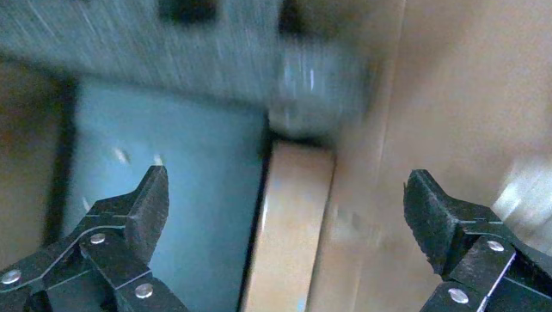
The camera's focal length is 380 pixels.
Is pixel (59,229) located more distant from the camera compared to pixel (280,150)? Answer in JSON. Answer: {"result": true}
Compute the norm of the vector from pixel (59,229) to pixel (0,209). In cm, please. Answer in JSON. Answer: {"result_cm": 6.5}
From this vantage point, how far off is pixel (174,278) (cm)? Answer in JSON. Answer: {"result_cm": 35.8}
How much further from the camera does pixel (217,232) appear to be than pixel (107,35) (cm)? Answer in JSON. Answer: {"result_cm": 12.3}
Depth to pixel (304,51), please. In cm, please. Answer in JSON. Answer: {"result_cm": 24.0}
depth from camera for pixel (0,209)
In cm, please. Answer in JSON. Answer: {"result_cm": 29.1}
Give me the direct distance from pixel (217,232) to pixel (174,278). In cm, please. Answer in JSON. Answer: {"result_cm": 6.2}
